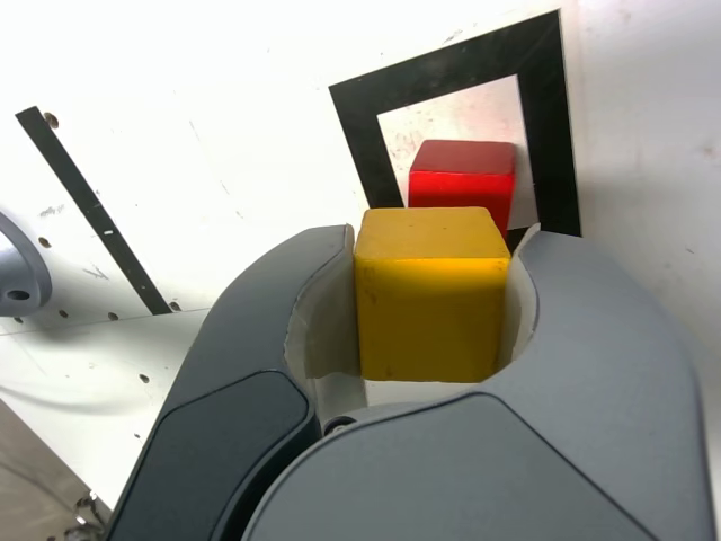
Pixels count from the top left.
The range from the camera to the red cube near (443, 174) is 16.4 cm.
